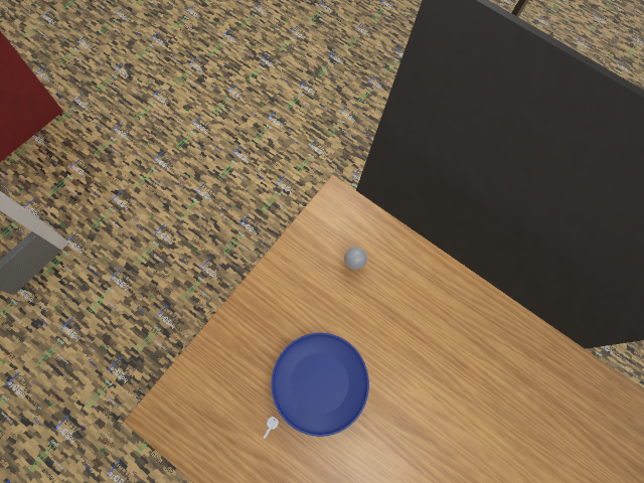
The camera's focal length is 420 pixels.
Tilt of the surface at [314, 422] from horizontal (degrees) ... 24
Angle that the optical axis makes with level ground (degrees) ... 69
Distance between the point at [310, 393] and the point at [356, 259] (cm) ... 37.6
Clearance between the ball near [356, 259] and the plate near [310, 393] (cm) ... 19.0
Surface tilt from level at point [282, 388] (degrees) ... 26
